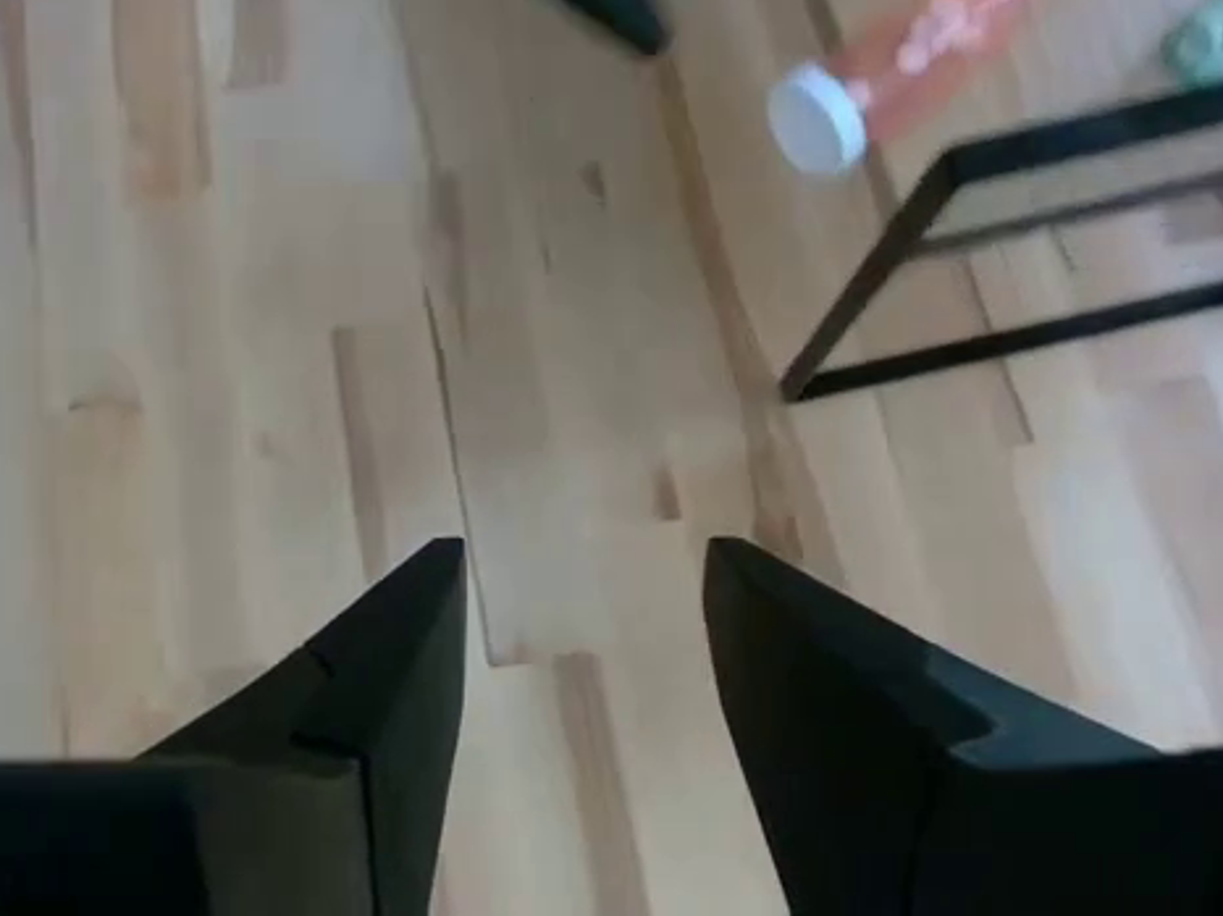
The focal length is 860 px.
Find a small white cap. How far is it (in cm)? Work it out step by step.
Pixel: (820, 129)
Edges: (778, 85), (854, 161)
Span in the image = √((854 - 778)² + (161 - 85)²) = 107 px
Actual span ≈ 2.6 cm
Depth = focal length · actual span / span in the image = 860 · 2.6 / 107 = 20.9 cm
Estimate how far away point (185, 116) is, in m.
0.411
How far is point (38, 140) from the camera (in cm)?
41.5
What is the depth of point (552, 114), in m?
0.394
